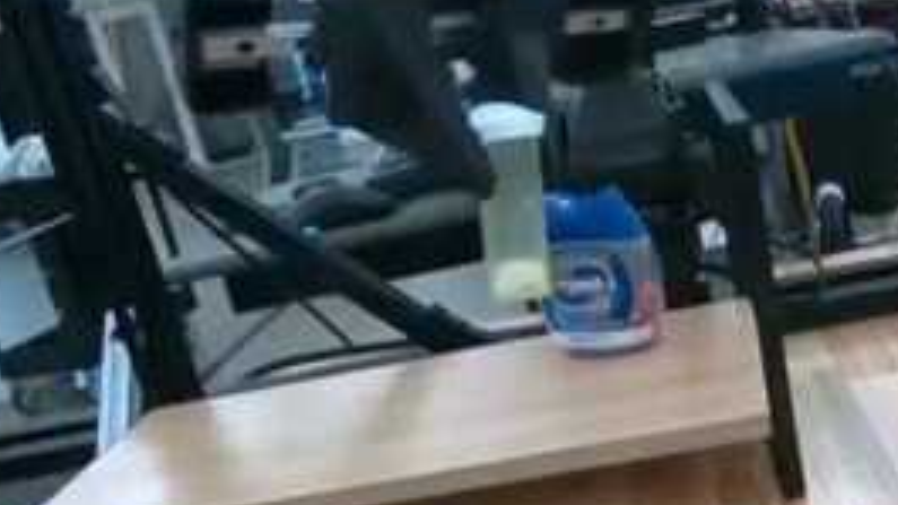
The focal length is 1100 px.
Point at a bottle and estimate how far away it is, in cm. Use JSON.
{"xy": [608, 283], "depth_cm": 66.9}
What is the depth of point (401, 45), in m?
0.383
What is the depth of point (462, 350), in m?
0.808
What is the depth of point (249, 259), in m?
0.794
